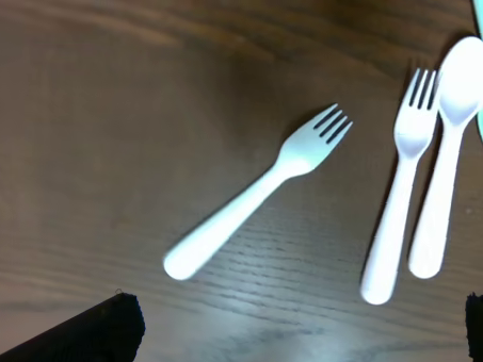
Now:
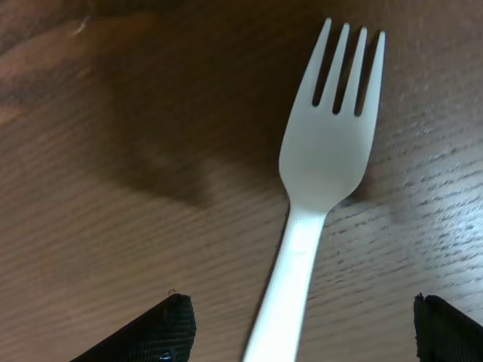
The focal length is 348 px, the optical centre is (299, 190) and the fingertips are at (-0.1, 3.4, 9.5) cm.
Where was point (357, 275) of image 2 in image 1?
[276, 223]
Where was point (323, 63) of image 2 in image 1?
[325, 117]
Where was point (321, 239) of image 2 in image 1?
[278, 188]
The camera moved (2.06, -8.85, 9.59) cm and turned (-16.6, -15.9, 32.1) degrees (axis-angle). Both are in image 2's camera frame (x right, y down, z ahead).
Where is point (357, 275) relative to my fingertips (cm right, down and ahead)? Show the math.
Same point in image 1: (276, 223)
Lens distortion: small
Without the rotation = (276, 223) rotated by (16.6, 15.9, -32.1) degrees = (363, 106)
Parallax in y = 106 - 275 = -169 px
Pixels from centre = 106 - 190 = -84 px
Depth = (focal length × move down - pixels from centre × move ahead) / parallax = (348 × (-8.85) - (-84) × 9.59) / (-169) = (-3079.8 - (-805.56)) / (-169) = -2274.24 / (-169) = 13.5 cm
Right of the camera = (x - centre x) × depth / focal length = (357 - 299) × 13.5 / 348 = 2.2 cm
Down from the camera = (y - centre y) × depth / focal length = (275 - 190) × 13.5 / 348 = 3.3 cm
Offset = (right, down, depth) - fingertips = (2.2, 3.3, 13.5) - (-0.1, 3.4, 9.5) = (2.3, -0.1, 4.0) cm
Between the fingers? no
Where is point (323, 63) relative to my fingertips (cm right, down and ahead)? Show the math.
Same point in image 1: (325, 117)
Lens distortion: small
Without the rotation = (325, 117) rotated by (16.6, 15.9, -32.1) degrees = (349, -32)
Parallax in y = -32 - 63 = -95 px
Pixels from centre = -32 - 190 = -222 px
Depth = (focal length × move down - pixels from centre × move ahead) / parallax = (348 × (-8.85) - (-222) × 9.59) / (-95) = (-3079.8 - (-2128.98)) / (-95) = -950.82 / (-95) = 10.0 cm
Right of the camera = (x - centre x) × depth / focal length = (323 - 299) × 10.0 / 348 = 0.7 cm
Down from the camera = (y - centre y) × depth / focal length = (63 - 190) × 10.0 / 348 = -3.6 cm
Offset = (right, down, depth) - fingertips = (0.7, -3.6, 10.0) - (-0.1, 3.4, 9.5) = (0.8, -7.0, 0.5) cm
Between the fingers? no
